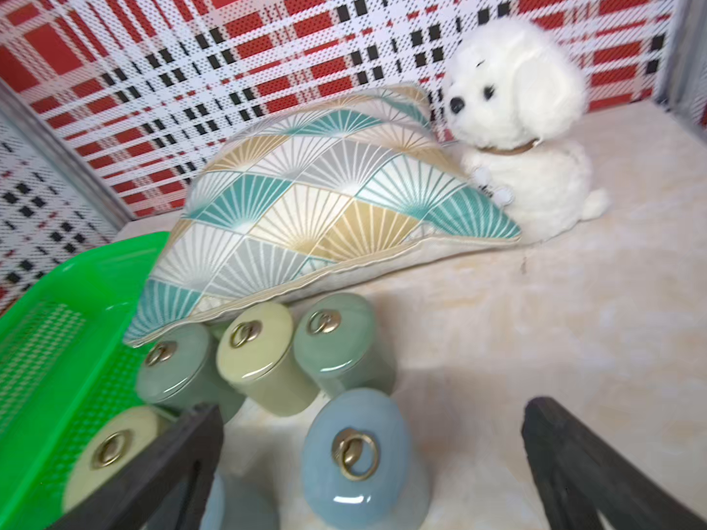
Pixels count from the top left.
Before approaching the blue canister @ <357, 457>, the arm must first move 1 centimetre left and 12 centimetres down.
